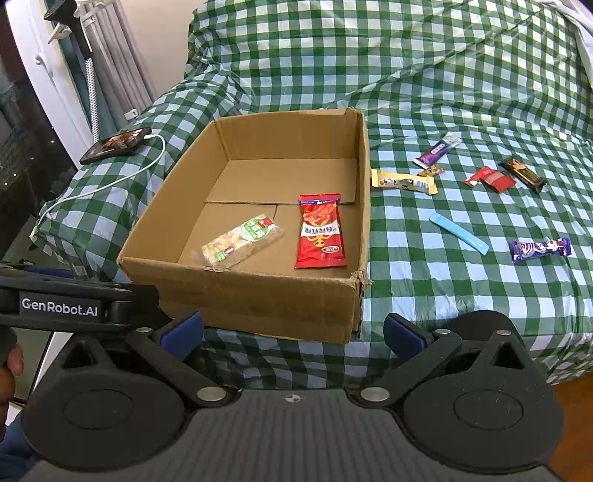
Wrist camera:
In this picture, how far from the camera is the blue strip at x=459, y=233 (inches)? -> about 14.6 in
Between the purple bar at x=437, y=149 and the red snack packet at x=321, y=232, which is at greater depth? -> the purple bar
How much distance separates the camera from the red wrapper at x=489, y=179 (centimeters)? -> about 42.9 cm
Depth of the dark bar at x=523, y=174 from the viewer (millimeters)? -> about 412 mm
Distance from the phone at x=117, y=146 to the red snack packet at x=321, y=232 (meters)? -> about 0.393 m
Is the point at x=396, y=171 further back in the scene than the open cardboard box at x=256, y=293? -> yes
